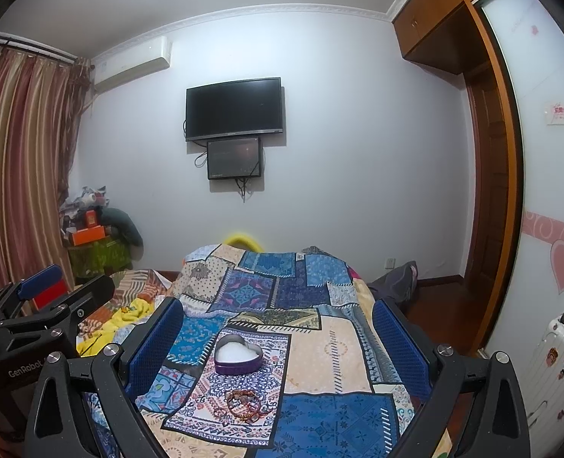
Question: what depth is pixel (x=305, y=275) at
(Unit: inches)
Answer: 38.7 inches

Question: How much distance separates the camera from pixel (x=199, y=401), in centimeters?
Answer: 30.9 centimeters

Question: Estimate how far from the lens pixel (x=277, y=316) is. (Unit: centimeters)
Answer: 62.2 centimeters

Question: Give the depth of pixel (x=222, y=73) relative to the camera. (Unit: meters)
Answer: 1.527 meters

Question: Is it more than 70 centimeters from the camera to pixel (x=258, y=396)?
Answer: no

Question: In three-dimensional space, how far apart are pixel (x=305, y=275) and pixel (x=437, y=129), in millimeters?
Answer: 1728 millimeters

